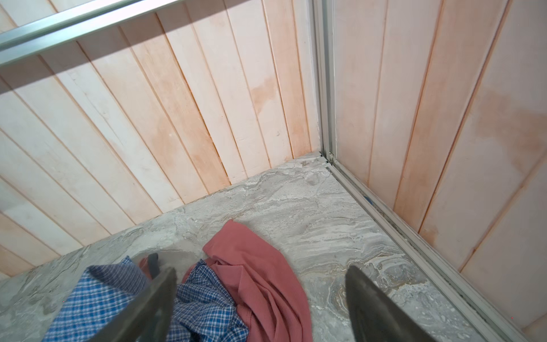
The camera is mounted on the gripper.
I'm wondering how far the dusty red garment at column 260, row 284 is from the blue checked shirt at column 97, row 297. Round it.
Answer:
roughly 18 centimetres
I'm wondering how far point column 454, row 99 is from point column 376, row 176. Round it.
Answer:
roughly 20 centimetres
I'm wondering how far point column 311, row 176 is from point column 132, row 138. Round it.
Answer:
roughly 40 centimetres
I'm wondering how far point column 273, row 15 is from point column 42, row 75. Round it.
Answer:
roughly 42 centimetres
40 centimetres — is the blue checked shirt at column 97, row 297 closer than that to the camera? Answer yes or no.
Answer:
yes
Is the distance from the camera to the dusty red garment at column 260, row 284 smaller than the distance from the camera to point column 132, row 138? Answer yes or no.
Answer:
yes
